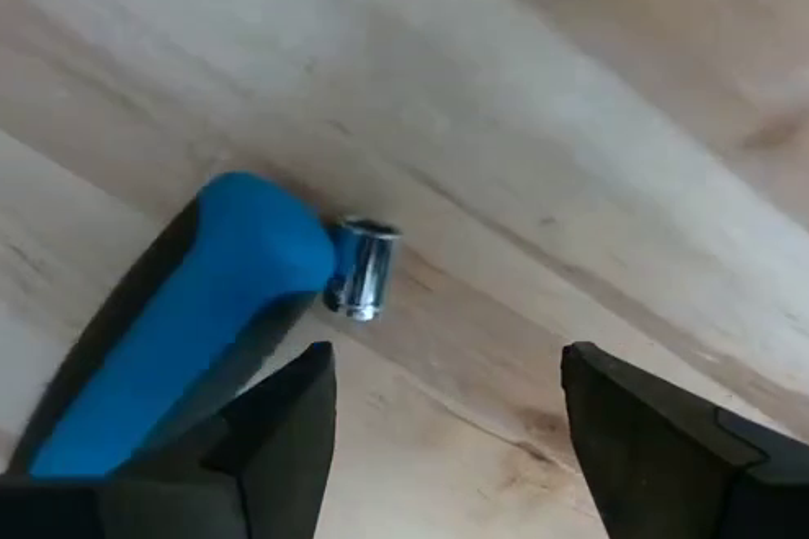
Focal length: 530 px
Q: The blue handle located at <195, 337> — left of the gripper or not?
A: Yes
